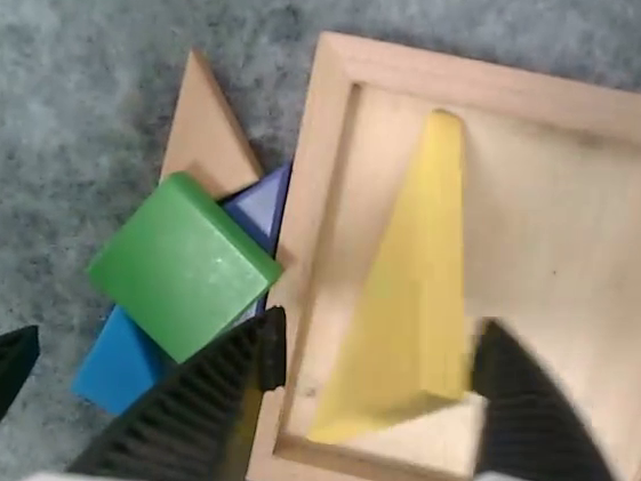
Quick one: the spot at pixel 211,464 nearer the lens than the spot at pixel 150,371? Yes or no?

yes

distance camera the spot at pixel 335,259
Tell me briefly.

Looks like 5.8 inches.

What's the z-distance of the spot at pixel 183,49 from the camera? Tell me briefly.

Around 5.5 inches.

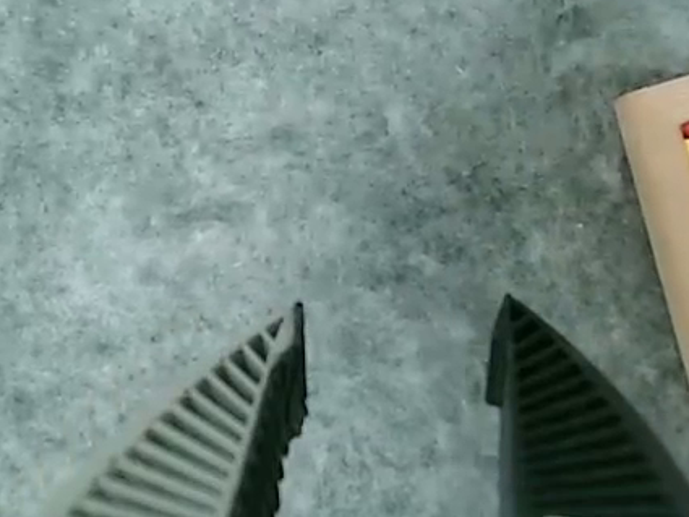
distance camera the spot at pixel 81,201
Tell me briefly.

Looks like 6.5 inches.

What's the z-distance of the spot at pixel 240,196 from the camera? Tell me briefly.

Around 6.5 inches.

